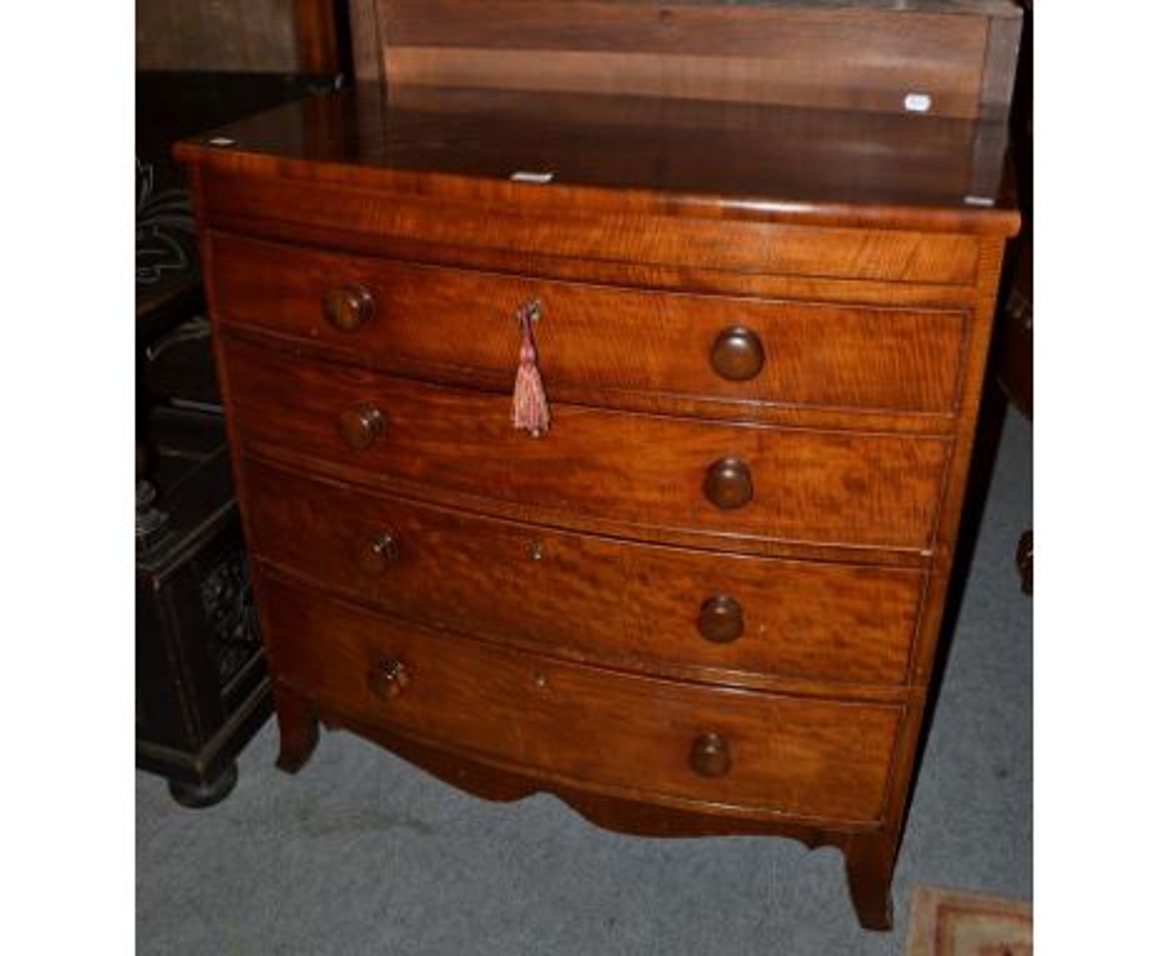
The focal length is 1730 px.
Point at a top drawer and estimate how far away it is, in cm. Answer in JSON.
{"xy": [596, 334], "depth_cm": 213.5}
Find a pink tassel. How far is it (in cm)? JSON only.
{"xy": [529, 379], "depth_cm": 215.9}
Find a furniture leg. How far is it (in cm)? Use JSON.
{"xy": [871, 877], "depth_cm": 253.4}
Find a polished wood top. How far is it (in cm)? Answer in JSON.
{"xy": [636, 153], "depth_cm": 217.4}
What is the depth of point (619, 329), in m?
2.122
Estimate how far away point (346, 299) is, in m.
2.203
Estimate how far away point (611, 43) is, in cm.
243.2
